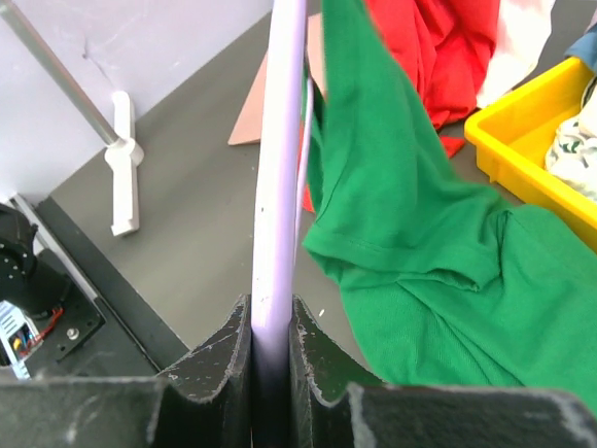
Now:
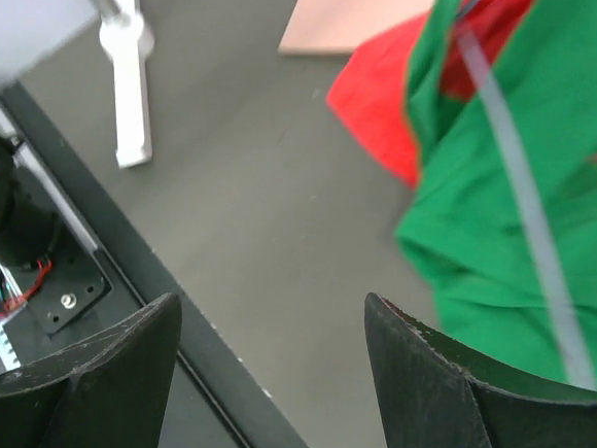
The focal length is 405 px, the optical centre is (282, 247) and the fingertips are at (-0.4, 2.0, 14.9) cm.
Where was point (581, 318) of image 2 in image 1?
[432, 282]
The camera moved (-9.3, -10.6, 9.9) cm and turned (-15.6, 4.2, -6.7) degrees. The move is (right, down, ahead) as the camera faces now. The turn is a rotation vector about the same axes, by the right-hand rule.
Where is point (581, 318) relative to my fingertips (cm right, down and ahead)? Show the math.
Match in image 1: (432, 282)
Lens distortion: small
With the camera's turn undone = (432, 282) rotated by (15.6, -4.2, 6.7) degrees = (401, 187)
Parallax in x = 401 - 581 = -180 px
Pixels from centre = 401 - 282 = 119 px
Depth = (focal length * move right - pixels from centre * move ahead) / parallax = (405 * (-9.3) - 119 * 9.9) / (-180) = (-3766.5 - 1178.1) / (-180) = -4944.6 / (-180) = 27.5 cm
Right of the camera ≈ 20.6 cm
Down from the camera ≈ 4.9 cm
Offset = (right, down, depth) - fingertips = (20.6, 4.9, 27.5) - (-0.4, 2.0, 14.9) = (21.0, 2.9, 12.6) cm
Between the fingers? no
